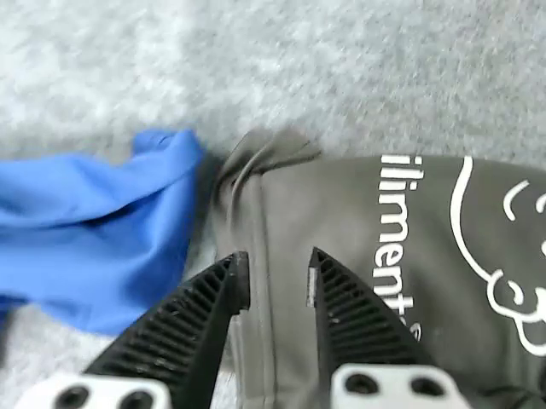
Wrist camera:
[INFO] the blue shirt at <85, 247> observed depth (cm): 15.1
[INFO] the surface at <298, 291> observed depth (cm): 18.6
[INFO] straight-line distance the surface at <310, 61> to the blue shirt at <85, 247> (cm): 11.9
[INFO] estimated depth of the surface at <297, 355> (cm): 19.3
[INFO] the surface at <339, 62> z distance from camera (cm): 16.6
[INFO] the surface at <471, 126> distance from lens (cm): 17.2
